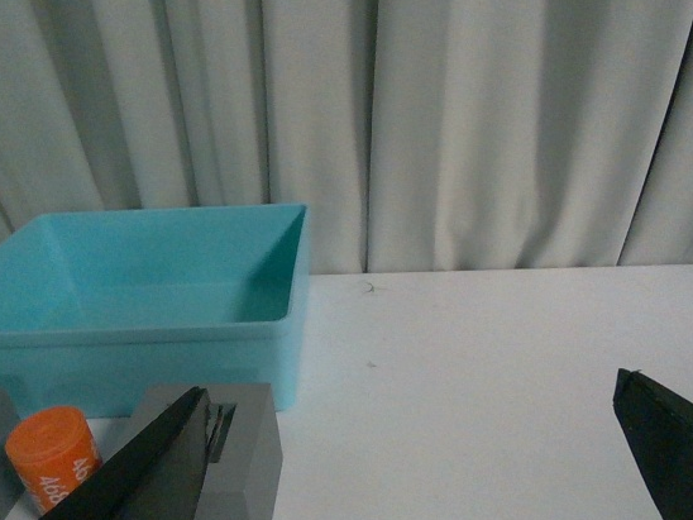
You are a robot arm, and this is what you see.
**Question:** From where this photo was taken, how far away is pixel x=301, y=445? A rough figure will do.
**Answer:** 41 centimetres

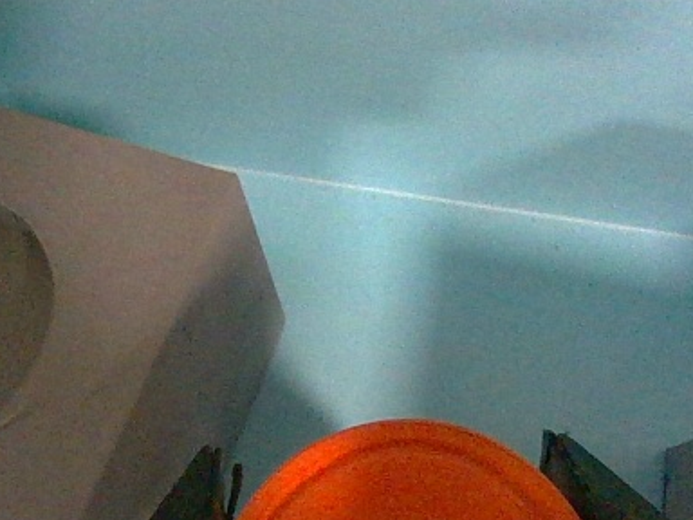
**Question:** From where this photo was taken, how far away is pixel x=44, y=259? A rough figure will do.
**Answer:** 13 centimetres

